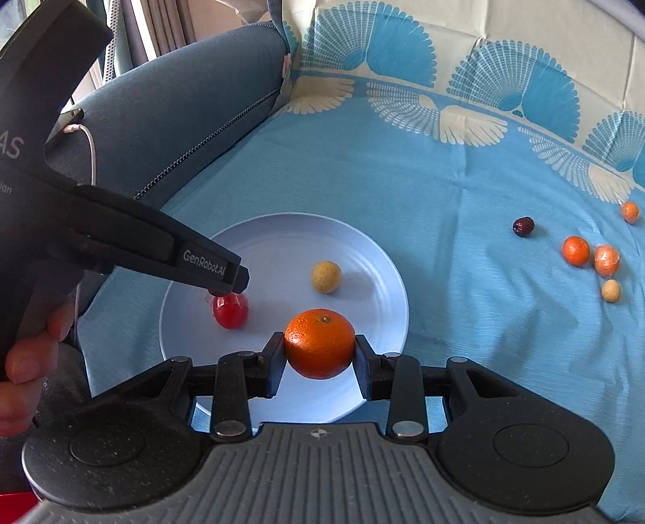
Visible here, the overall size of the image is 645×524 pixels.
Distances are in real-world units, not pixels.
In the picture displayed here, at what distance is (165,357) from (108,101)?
30.5cm

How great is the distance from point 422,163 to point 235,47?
1.211ft

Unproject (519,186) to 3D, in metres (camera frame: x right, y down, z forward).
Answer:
(0.276, -0.116, 0.341)

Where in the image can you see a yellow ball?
(611, 290)

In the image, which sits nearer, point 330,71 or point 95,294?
point 95,294

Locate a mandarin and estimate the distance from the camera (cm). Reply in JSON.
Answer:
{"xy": [320, 343], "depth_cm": 12.3}

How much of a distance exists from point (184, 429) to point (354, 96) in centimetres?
60.3

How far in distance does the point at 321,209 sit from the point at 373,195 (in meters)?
0.07

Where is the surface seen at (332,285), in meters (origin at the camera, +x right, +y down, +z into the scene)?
(0.010, 0.013, 0.247)

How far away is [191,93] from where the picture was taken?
0.34 metres

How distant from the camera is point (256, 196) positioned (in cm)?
33.8

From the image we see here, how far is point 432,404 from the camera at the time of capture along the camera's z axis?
0.18 metres

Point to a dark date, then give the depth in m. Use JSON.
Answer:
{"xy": [523, 226], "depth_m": 0.283}

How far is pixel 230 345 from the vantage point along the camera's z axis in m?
0.23

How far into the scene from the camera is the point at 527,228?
0.28 meters

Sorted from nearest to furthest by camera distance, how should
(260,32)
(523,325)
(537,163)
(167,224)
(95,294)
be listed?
(167,224) → (523,325) → (95,294) → (537,163) → (260,32)

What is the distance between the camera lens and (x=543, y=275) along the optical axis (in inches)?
10.06

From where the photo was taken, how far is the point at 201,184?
1.162 ft

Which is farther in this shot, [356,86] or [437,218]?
[356,86]

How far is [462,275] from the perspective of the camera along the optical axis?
0.867 feet
